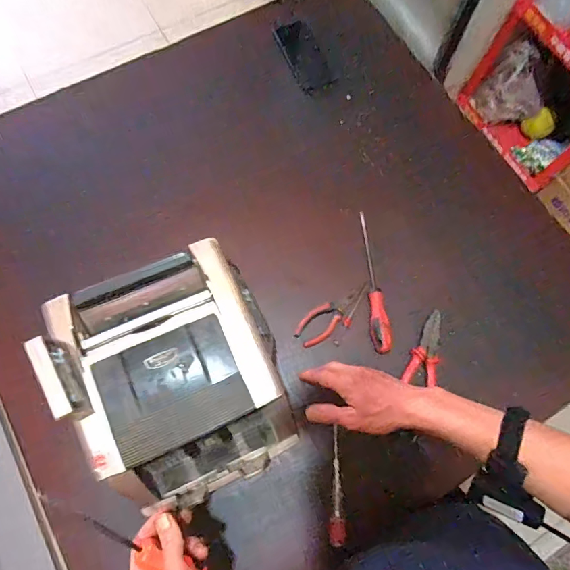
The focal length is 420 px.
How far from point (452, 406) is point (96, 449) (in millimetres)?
403

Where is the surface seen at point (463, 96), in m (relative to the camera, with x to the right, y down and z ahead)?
(0.633, -0.669, 1.491)

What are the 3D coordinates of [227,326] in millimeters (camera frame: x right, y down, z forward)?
(-72, 52, 531)

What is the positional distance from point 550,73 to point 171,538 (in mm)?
1518

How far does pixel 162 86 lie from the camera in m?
0.910

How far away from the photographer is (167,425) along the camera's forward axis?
19.45 inches

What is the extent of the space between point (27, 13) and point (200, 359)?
2.089 meters

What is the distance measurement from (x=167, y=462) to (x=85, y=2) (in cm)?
207.8

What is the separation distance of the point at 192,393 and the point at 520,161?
1438 millimetres

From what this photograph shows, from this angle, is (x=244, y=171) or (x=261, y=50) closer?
(x=261, y=50)

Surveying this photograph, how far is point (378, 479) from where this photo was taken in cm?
60.3

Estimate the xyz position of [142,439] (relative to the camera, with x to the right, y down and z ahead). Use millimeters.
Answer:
(-164, 179, 486)

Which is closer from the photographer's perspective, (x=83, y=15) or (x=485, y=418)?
(x=485, y=418)

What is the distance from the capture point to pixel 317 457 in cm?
62.8

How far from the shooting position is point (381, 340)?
0.661 meters

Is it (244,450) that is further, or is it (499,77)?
(499,77)

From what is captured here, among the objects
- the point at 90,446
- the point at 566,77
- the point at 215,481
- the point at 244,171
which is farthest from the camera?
the point at 566,77

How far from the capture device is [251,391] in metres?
0.512

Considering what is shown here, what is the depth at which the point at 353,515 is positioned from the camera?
23.58 inches

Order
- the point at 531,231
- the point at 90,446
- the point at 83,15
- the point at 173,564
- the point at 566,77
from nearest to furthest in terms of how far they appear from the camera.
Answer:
1. the point at 173,564
2. the point at 90,446
3. the point at 531,231
4. the point at 566,77
5. the point at 83,15

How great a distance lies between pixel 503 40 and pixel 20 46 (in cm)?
192.5

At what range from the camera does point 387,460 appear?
1.983ft

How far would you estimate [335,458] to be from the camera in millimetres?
625
